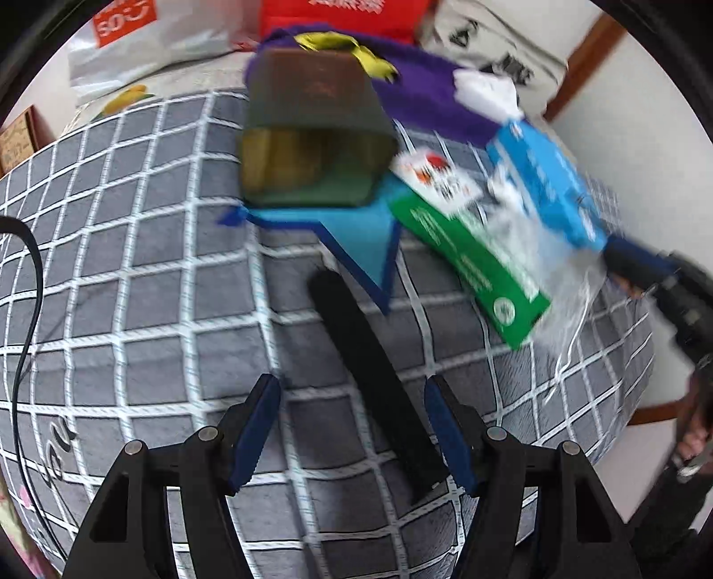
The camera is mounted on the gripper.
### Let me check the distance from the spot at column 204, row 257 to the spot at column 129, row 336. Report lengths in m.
0.060

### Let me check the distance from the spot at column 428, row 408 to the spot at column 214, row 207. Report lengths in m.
0.158

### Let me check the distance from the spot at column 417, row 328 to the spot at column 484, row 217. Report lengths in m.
0.119

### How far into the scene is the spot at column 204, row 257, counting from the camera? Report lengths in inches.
5.2

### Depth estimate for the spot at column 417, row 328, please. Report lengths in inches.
5.8

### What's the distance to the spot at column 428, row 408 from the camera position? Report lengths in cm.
10.7

